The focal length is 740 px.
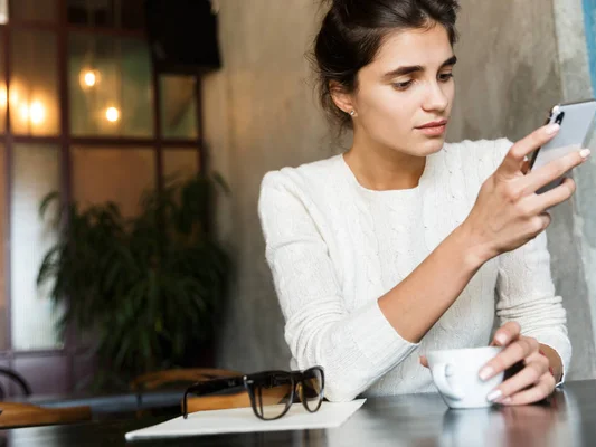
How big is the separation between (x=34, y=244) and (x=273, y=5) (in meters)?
2.59

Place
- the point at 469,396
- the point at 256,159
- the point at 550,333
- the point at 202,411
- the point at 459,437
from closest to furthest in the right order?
the point at 459,437, the point at 469,396, the point at 202,411, the point at 550,333, the point at 256,159

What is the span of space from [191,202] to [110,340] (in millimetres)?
1179

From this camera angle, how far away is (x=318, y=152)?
4.02 meters

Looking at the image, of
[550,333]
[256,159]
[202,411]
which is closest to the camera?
[202,411]

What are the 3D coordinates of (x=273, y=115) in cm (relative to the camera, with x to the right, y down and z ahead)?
(-16, -69, 472)

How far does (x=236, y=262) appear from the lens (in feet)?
18.0

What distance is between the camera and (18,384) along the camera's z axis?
547 centimetres

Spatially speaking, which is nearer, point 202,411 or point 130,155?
point 202,411

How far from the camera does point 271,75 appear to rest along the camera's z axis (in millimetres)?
4759

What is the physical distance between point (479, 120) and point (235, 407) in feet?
5.26

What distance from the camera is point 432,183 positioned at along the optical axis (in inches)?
63.8

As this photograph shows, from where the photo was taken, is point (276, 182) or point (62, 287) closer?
point (276, 182)

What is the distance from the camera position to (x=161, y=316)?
16.5 feet

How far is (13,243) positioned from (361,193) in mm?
4561

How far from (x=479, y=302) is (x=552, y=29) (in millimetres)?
885

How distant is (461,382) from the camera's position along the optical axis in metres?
0.85

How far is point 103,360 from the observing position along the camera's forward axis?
204 inches

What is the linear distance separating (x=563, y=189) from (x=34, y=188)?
17.5 ft

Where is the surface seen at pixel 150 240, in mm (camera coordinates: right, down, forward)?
(-1051, 123, 5243)

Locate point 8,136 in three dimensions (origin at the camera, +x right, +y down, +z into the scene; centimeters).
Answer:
(-223, -67, 568)

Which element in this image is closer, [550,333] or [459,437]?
[459,437]

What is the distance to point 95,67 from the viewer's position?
19.8ft
